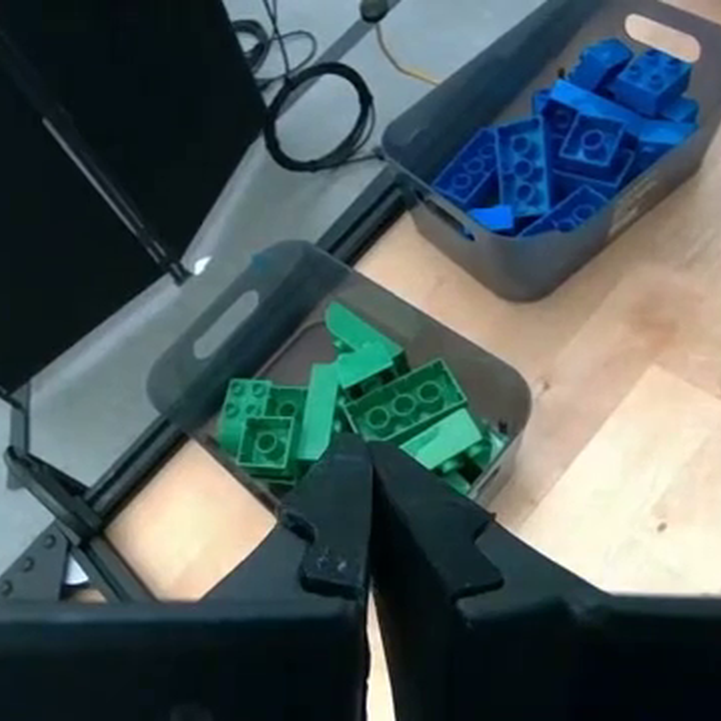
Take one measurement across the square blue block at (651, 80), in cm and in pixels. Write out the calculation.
Real size ≈ 3.6 cm
Edge pixels: (633, 61), (670, 101)
Apparent size = √((670 - 633)² + (101 - 61)²) = 54 px
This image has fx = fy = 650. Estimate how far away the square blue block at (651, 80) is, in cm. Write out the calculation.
Depth = focal length × real size / apparent size = 650 × 3.6 / 54 = 43.3 cm
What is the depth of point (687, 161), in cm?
41.4
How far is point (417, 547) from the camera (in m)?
0.071
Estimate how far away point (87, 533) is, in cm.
42.7
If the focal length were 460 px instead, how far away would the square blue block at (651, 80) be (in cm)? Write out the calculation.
Depth = focal length × real size / apparent size = 460 × 3.6 / 54 = 30.7 cm
